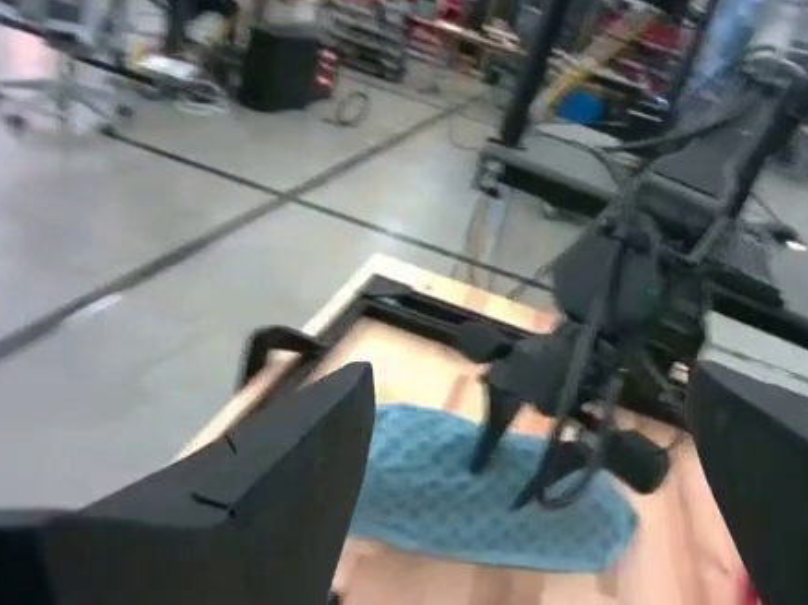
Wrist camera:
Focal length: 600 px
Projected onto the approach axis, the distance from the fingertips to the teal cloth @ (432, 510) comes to 28.3 centimeters.
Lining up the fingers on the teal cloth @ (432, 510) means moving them 5.0 centimeters left and 27.6 centimeters down.
